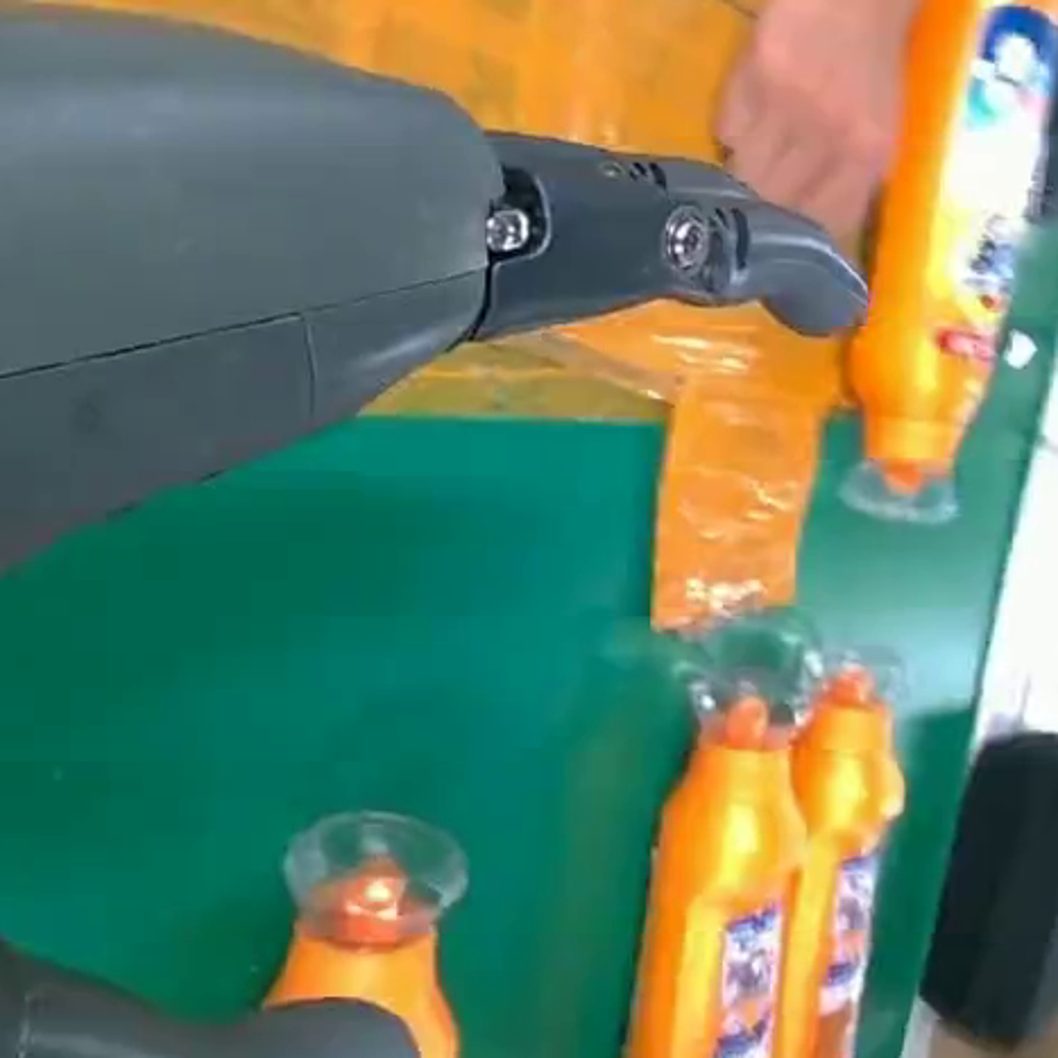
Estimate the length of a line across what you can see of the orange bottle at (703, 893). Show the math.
Physical span ≈ 5.9 cm
Edge pixels: (652, 886), (781, 905)
Span in the image = √((781 - 652)² + (905 - 886)²) = 130 px
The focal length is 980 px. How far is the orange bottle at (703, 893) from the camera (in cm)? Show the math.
Depth = focal length × physical span / span in the image = 980 × 5.9 / 130 = 44.5 cm
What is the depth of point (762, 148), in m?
0.40
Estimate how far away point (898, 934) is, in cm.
66.4
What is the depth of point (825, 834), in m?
0.47
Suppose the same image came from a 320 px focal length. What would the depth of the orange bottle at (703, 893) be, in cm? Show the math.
Depth = focal length × physical span / span in the image = 320 × 5.9 / 130 = 14.5 cm
